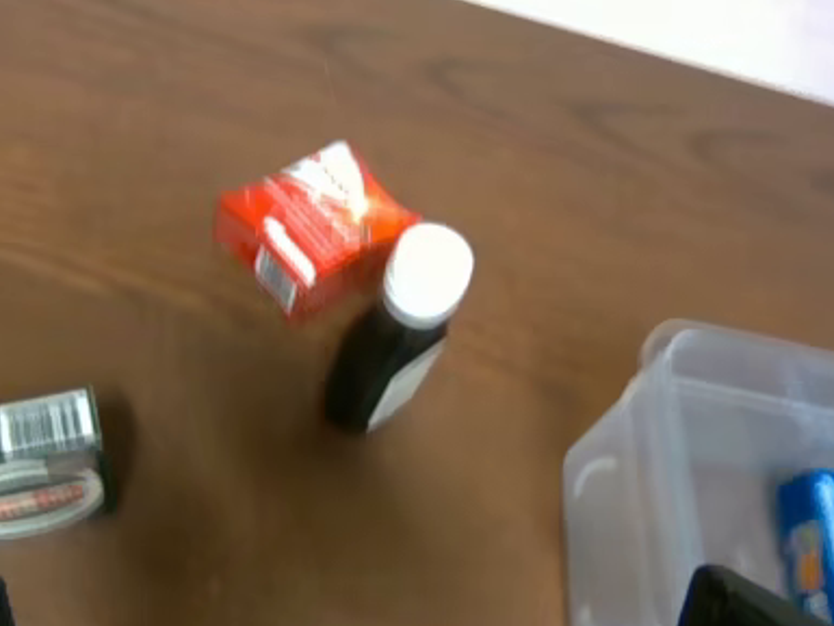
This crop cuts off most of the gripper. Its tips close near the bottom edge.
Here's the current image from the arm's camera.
[INFO] fingertip distance (the white cap): 7.2 inches
[INFO] the container seen at [746, 408] lateral offset from jaws: 7.5 inches right
[INFO] range to the bottle: 11.0 inches
[INFO] remaining stroke from the jaw tips to the container seen at [746, 408]: 8.1 inches
[INFO] fingertips to the red box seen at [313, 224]: 11.0 inches
